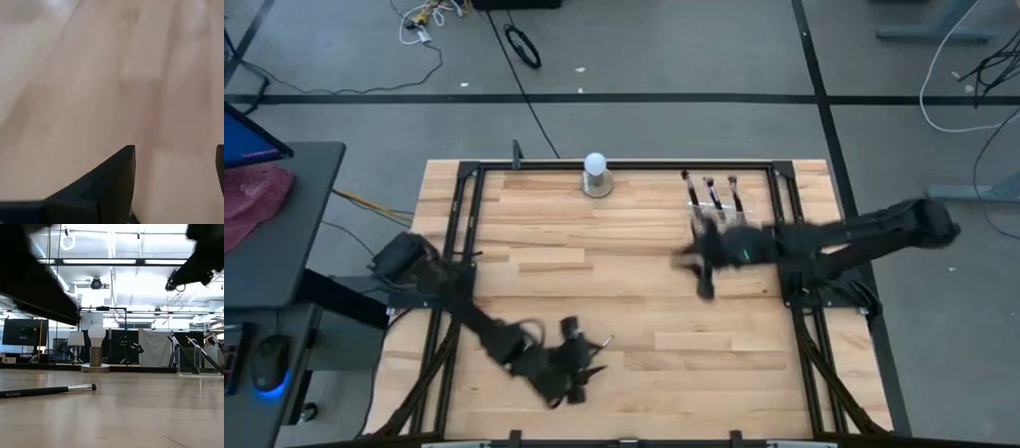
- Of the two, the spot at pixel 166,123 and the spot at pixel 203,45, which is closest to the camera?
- The spot at pixel 166,123
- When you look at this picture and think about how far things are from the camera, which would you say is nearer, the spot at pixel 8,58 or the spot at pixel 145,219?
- The spot at pixel 145,219
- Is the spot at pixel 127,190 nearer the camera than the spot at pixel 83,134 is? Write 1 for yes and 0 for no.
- 1
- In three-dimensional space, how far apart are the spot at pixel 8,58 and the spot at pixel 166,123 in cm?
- 19.5 cm
